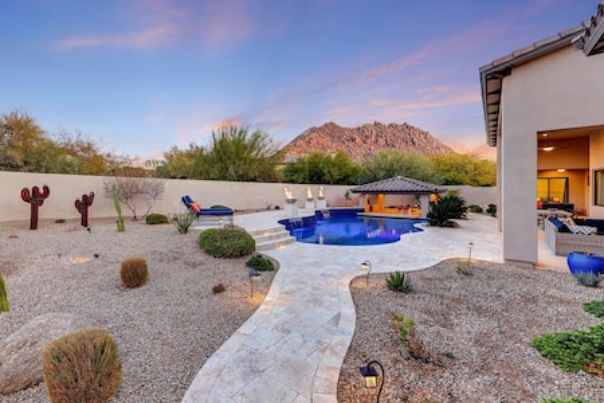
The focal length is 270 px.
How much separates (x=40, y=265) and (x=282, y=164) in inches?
738

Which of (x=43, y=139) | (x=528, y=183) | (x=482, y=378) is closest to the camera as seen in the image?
(x=482, y=378)

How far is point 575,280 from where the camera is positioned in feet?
19.9

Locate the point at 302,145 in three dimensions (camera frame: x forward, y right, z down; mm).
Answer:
(52324, -941, -10850)

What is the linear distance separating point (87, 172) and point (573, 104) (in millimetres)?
17850

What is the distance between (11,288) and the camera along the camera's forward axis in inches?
154

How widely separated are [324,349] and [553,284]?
5.03m

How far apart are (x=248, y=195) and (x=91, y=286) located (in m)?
13.8

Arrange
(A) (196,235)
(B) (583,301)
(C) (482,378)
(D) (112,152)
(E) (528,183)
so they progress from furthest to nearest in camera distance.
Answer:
(D) (112,152)
(A) (196,235)
(E) (528,183)
(B) (583,301)
(C) (482,378)

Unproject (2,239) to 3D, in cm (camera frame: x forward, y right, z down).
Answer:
(610, -810, 103)

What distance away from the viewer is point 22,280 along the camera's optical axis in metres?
4.21

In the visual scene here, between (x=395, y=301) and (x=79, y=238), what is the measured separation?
27.2ft

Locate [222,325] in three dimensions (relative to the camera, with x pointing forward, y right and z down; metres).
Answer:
(3.69, -1.18, 1.72)

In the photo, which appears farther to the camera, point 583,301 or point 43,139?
point 43,139

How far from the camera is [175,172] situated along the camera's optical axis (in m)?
17.6

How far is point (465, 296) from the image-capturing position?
5157mm

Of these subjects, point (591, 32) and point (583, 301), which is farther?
point (583, 301)

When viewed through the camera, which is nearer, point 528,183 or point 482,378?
point 482,378

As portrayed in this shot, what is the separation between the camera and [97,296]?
411 centimetres

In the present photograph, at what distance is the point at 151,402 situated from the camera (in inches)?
91.0

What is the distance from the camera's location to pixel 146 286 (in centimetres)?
469

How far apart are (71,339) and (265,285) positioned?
3326 mm

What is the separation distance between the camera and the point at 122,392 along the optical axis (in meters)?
2.37
